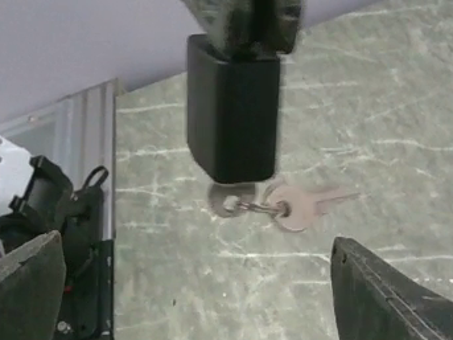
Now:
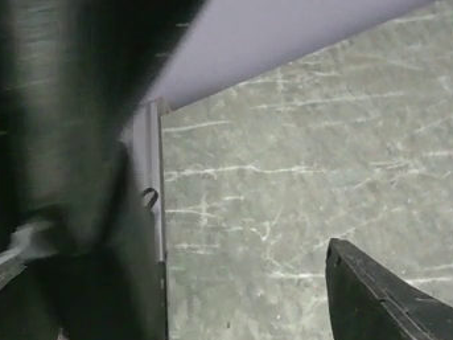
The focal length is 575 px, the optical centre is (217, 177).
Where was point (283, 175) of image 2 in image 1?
hidden
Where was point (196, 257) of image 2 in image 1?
[144, 235]
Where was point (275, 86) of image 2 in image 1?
hidden
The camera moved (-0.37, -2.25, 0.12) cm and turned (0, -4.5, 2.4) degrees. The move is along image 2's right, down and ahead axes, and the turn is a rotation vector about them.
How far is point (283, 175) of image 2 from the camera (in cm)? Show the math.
Same point in image 1: hidden, so can't triangulate
Depth by eye ≈ 66.5 cm
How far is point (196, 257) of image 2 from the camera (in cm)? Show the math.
Same point in image 1: (144, 235)
Lens distortion: small
Corrected for the turn = (144, 235) rotated by (0, 4.5, -2.4) degrees = (192, 237)
Shift in y = 237 - 257 = -20 px
Pixels from centre = 237 - 177 = 60 px
Depth = (focal length × move down - pixels from centre × move ahead) / shift = (575 × (-2.25) - 60 × 0.12) / (-20) = (-1293.75 - 7.2) / (-20) = -1300.95 / (-20) = 65.0 cm
